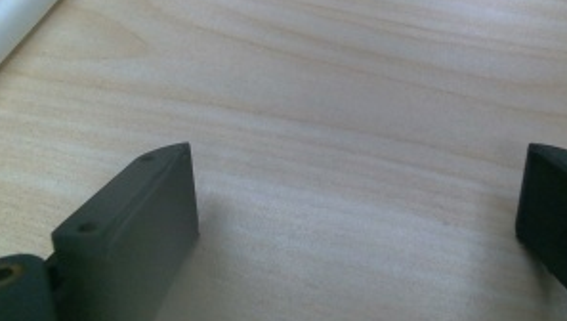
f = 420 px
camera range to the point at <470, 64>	0.127 m
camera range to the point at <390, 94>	0.124 m
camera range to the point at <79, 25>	0.145 m
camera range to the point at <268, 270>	0.107 m
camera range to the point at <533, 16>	0.133 m
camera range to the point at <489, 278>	0.101 m
